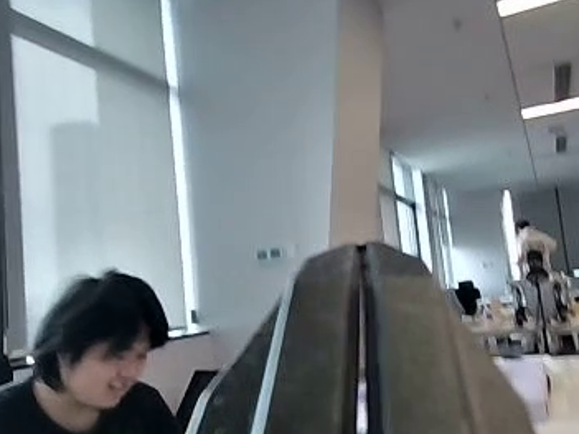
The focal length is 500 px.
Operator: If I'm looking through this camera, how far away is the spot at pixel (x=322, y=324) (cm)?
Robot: 6.8 cm.
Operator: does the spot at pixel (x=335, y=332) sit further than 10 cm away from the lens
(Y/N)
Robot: N.
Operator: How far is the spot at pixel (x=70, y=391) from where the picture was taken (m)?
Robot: 0.952 m.
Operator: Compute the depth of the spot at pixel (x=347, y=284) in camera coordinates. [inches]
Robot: 3.0 in.
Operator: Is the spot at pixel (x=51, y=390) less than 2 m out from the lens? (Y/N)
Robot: Y.
